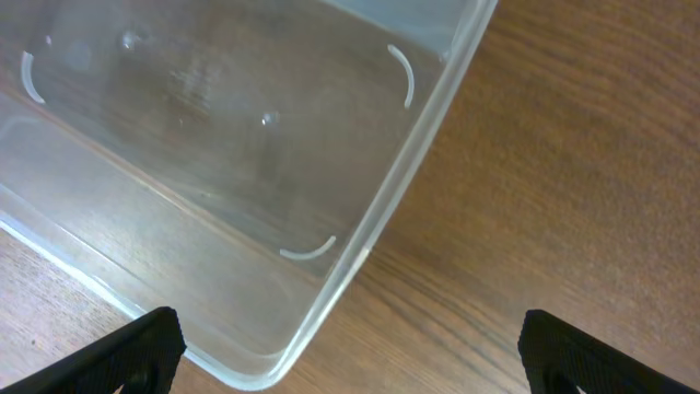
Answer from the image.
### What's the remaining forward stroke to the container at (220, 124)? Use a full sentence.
Looking down the gripper's axis, the fingertips are behind the container by 166 mm.

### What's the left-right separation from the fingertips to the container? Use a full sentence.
Relative to the jaws, the side-to-side position of the container is 87 mm left.

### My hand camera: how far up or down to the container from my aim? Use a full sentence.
In tool coordinates, the vertical delta from the gripper's pointing axis to the container is 16 mm up.

